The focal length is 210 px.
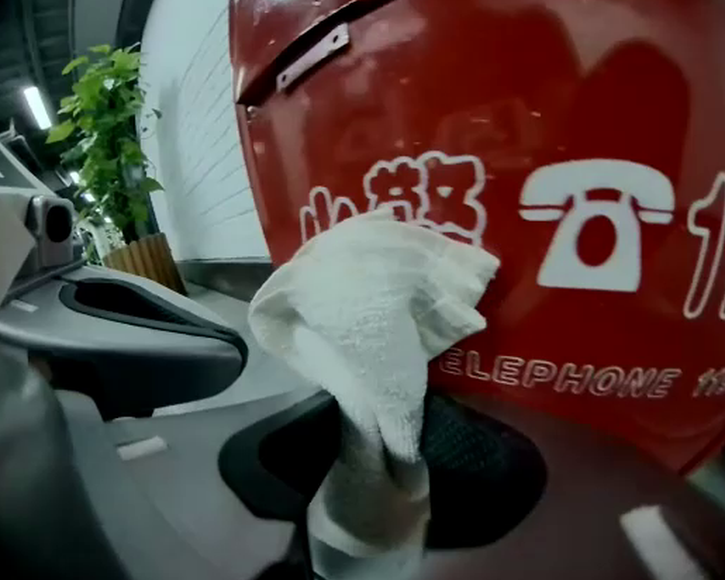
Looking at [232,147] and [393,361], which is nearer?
[393,361]

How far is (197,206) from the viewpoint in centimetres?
83.8

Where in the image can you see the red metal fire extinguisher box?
(601,113)

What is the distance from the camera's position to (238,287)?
0.812m

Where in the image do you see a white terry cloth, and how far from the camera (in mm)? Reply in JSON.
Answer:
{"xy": [373, 324], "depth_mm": 82}

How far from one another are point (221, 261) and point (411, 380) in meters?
0.986

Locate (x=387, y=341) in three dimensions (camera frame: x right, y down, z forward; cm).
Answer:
(1.0, 2.0, 8.2)

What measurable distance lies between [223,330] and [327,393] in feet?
0.198

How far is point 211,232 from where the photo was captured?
829 mm

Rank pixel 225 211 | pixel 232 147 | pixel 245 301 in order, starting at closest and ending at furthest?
pixel 232 147 < pixel 225 211 < pixel 245 301

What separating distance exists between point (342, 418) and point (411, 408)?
1.22 inches

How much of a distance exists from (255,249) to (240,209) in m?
0.140

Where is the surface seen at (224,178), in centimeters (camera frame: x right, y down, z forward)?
(-46.3, -36.1, 59.8)

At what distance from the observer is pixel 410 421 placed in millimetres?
81

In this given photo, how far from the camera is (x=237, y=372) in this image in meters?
0.088

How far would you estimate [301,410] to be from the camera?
7.1cm

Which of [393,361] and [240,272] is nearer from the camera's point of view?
[393,361]

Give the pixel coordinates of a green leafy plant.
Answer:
[106,141]

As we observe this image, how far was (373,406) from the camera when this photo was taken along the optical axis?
8.5 cm

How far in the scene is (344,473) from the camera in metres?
0.088
